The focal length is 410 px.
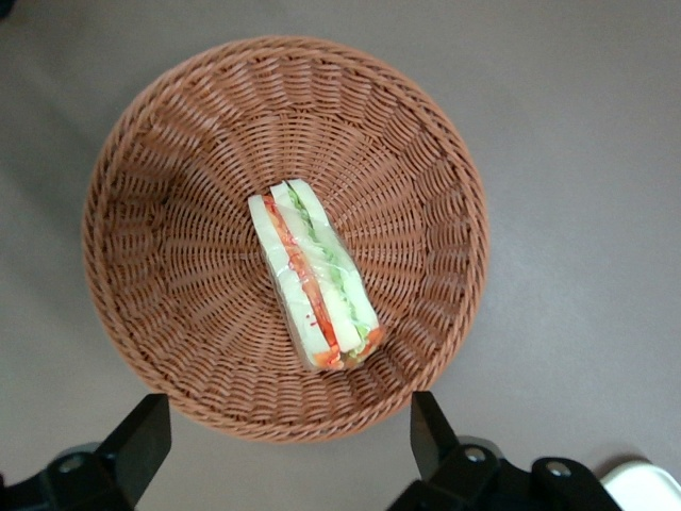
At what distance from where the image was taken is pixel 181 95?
0.288m

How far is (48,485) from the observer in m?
0.094

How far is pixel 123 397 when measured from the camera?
0.362 m

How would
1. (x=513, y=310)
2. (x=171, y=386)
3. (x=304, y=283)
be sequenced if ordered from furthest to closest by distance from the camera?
(x=513, y=310) → (x=171, y=386) → (x=304, y=283)

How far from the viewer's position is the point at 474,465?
101mm

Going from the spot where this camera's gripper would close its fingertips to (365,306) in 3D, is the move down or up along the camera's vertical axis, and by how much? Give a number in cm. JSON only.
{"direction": "up", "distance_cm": 2.6}

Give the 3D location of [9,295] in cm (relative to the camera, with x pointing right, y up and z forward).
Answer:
(-28.5, -2.9, 34.9)

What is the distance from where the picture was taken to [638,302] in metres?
0.358

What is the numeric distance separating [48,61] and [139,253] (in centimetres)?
17.2

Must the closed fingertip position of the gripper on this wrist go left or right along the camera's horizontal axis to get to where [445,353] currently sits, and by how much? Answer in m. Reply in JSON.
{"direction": "right", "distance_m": 0.087}

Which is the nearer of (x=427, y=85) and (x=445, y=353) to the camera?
(x=445, y=353)

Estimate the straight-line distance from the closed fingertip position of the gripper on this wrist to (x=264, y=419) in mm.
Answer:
173

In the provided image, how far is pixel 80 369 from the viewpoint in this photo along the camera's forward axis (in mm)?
358

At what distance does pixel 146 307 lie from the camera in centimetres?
31.9

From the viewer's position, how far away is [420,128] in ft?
0.972

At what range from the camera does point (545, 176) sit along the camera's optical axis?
13.53 inches

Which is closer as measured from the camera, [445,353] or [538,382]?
[445,353]

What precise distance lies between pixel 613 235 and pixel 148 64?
41.1 cm

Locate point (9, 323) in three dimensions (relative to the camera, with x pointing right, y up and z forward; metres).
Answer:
(-0.287, -0.053, 0.352)

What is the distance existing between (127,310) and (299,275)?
0.145 m

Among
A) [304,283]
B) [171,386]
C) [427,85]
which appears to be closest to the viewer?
[304,283]

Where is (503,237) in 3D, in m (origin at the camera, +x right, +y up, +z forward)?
(0.136, 0.020, 0.350)

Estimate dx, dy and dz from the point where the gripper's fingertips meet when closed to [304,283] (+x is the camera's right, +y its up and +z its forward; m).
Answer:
(-0.011, 0.039, 0.087)

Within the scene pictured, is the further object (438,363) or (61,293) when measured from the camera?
(61,293)

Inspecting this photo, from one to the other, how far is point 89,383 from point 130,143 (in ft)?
0.714

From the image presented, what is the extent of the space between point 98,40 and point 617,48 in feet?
1.367

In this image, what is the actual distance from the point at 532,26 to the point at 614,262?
0.683ft
